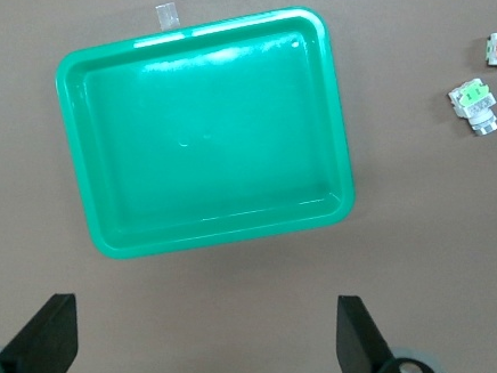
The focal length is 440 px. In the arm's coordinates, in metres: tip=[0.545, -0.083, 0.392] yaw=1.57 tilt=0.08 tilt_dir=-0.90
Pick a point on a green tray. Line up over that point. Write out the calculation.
Green tray: pixel (205, 128)
Where the gripper would land: (247, 144)
Error right in the picture: about -0.052 m
Error up in the picture: about 0.021 m
Picture right, in the arm's axes = (cos(yaw), sin(yaw)) = (cos(1.57), sin(1.57)) = (0.001, 1.000)
Picture up, in the arm's axes = (-sin(yaw), cos(yaw)) = (-1.000, 0.001)
Move = error right * picture right + error up * picture up = -0.052 * (0.001, 1.000) + 0.021 * (-1.000, 0.001) = (-0.021, -0.052) m
Goal = tip + move = (0.545, -0.083) + (-0.021, -0.052) = (0.524, -0.135) m
Length of the move = sqrt((-0.021)^2 + (-0.052)^2) = 0.056 m
Lined up before the move (within 0.02 m)? 0.056 >= 0.02, so no
